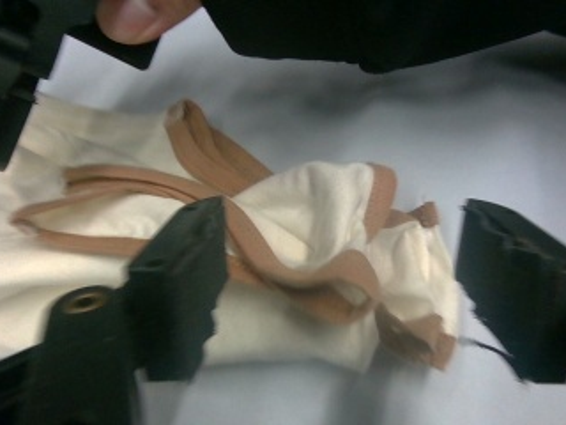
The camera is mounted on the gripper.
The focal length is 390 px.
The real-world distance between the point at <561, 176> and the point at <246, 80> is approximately 17.6 cm.
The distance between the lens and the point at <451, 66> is 21.7 cm.
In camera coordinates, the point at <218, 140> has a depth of 20.7 cm.
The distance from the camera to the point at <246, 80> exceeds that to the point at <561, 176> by 6.2 cm.
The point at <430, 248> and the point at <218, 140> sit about 12.0 cm from each other.
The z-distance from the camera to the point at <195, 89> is 23.5 cm.
